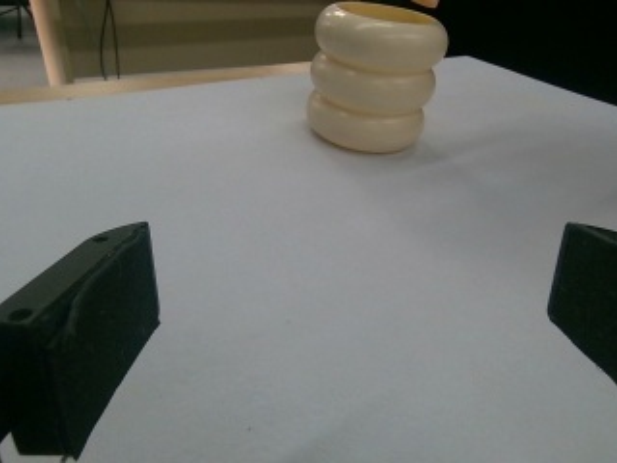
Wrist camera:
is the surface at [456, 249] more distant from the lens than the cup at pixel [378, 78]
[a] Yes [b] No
b
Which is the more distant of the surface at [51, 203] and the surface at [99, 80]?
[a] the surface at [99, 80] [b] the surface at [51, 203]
a
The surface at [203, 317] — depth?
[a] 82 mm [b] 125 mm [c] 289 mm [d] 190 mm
d
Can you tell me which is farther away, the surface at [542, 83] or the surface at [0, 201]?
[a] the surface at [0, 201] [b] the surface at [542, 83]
b
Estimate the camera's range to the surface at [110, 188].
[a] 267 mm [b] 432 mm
a
